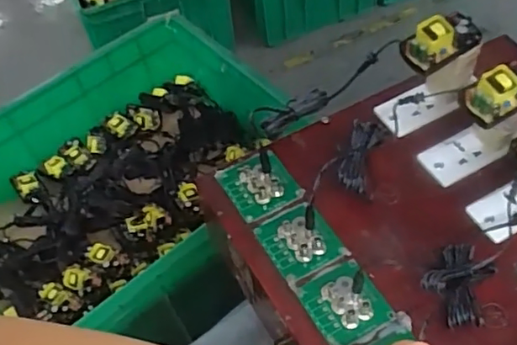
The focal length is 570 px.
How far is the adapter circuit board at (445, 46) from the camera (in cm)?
52.9
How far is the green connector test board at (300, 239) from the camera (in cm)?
51.5
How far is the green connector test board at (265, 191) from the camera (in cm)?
55.0
